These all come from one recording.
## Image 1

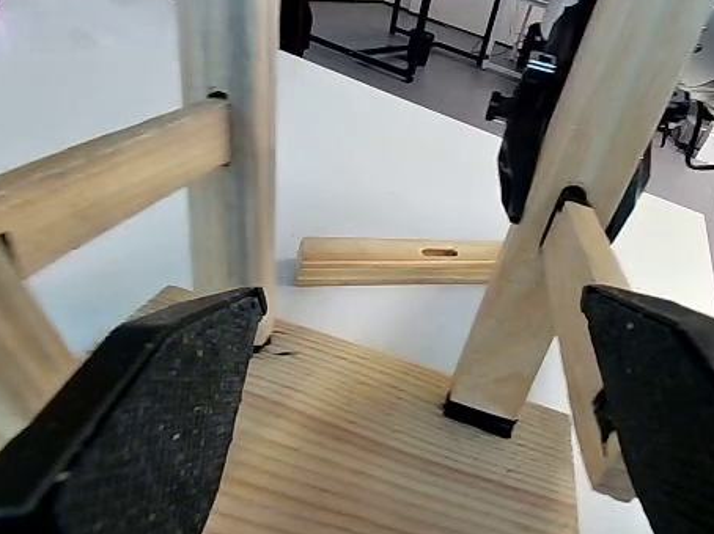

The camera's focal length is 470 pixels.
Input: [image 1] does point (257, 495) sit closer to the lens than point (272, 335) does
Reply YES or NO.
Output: YES
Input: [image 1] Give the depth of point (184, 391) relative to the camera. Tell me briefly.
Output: The distance from the camera to point (184, 391) is 7 cm.
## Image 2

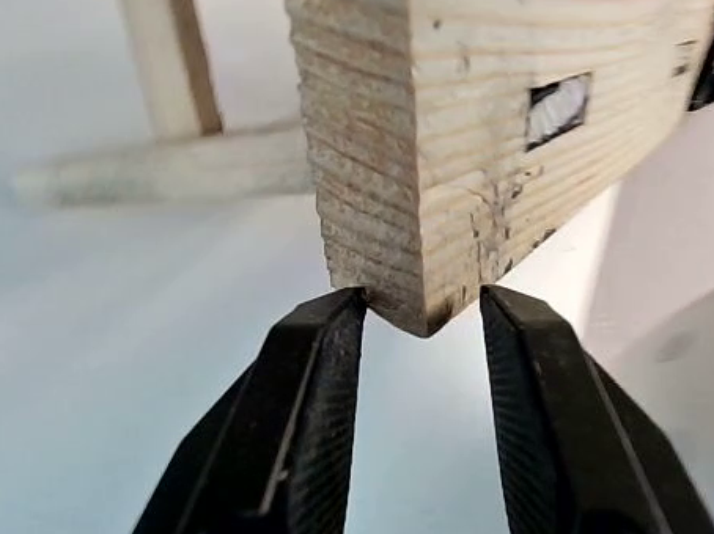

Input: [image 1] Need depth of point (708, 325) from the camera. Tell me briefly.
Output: The range from the camera to point (708, 325) is 6 cm.
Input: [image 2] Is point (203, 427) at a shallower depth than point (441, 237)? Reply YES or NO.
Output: YES
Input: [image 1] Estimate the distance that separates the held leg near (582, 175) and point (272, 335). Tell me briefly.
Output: Straight-line distance, the held leg near (582, 175) to point (272, 335): 18 cm.
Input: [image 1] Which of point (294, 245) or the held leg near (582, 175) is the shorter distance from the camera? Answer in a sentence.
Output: Of point (294, 245) and the held leg near (582, 175), the shallower in depth is the held leg near (582, 175).
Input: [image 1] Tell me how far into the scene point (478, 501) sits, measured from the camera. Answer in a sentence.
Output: From where the picture was taken, point (478, 501) is about 20 cm away.
